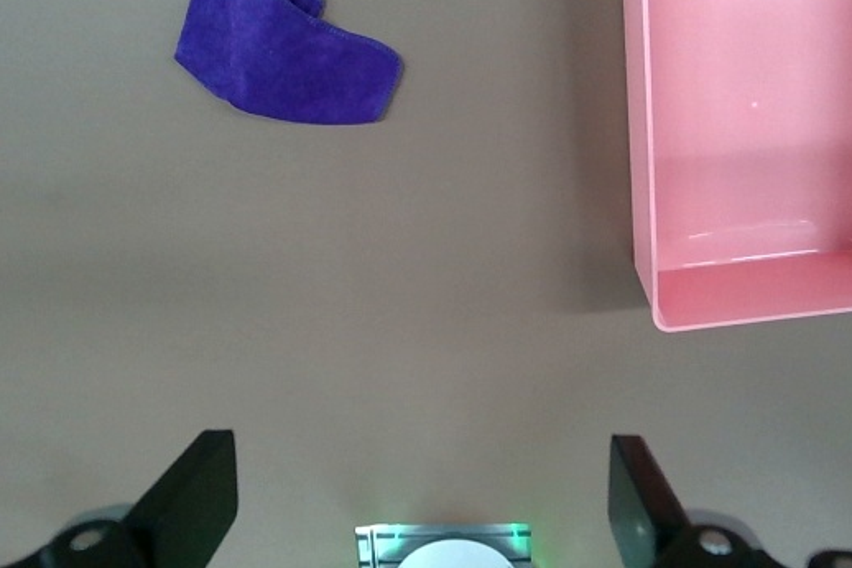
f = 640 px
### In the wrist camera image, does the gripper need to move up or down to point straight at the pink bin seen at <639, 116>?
Up.

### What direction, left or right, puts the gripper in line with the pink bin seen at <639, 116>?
Right.

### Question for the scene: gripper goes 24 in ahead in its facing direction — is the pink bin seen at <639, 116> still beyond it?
No.

